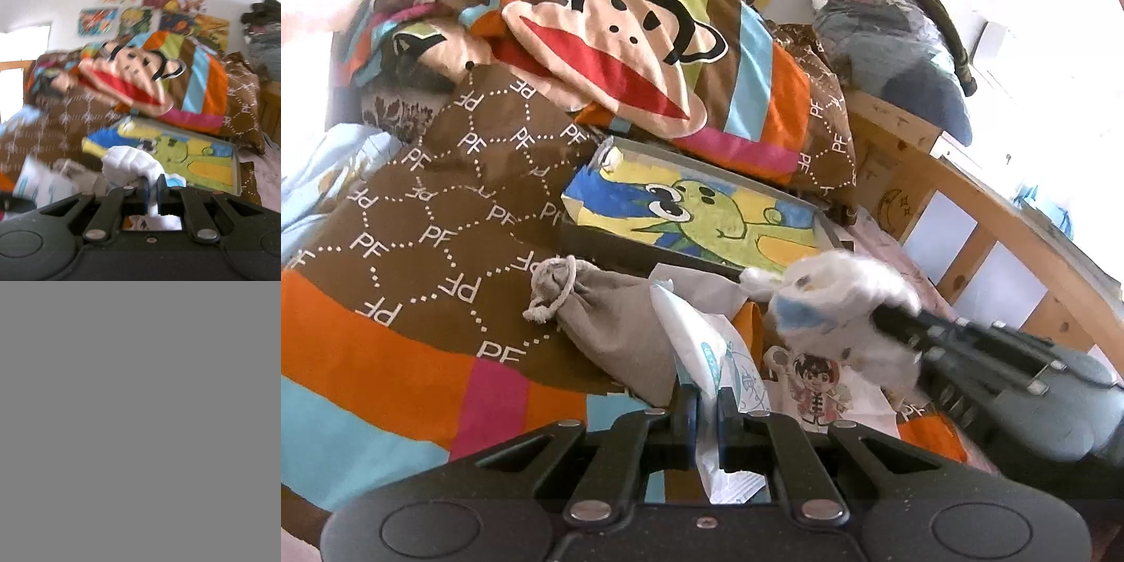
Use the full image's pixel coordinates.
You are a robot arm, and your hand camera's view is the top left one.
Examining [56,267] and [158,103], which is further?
[158,103]

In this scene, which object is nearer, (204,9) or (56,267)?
(56,267)

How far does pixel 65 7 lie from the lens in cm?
121.4

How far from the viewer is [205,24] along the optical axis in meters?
1.12

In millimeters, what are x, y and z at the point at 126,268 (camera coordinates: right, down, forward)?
(-4, 35, 43)

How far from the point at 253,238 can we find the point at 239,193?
35.1cm

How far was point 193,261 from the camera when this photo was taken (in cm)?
4.3

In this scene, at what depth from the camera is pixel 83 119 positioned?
1.812 ft

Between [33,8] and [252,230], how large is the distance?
2.06 metres

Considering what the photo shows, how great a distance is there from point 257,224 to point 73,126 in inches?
21.35

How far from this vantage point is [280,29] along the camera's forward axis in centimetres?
75.4

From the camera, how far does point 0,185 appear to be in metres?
0.28

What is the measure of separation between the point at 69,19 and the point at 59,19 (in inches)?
4.17

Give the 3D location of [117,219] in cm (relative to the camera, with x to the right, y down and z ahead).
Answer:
(-0.9, 3.0, 6.7)

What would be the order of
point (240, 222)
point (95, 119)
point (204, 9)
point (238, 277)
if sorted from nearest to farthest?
point (238, 277), point (240, 222), point (95, 119), point (204, 9)

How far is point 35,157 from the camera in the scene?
1.346ft

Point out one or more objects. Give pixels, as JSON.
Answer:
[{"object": "fluffy white plush toy", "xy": [131, 163]}]

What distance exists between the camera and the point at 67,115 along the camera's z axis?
536mm
